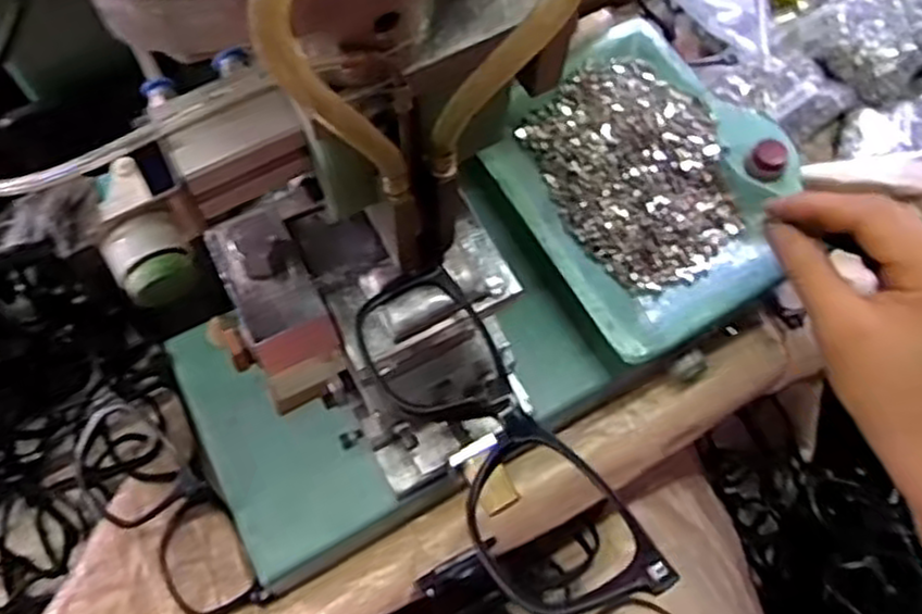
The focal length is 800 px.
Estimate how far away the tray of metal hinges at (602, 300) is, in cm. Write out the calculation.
Edge pixels: (572, 54), (743, 306)
Physical size: about 17.9 cm
Apparent size = sqrt((743 - 572)^2 + (306 - 54)^2) = 305 px
Distance = focal length * physical size / apparent size = 800 * 17.9 / 305 = 47.0 cm
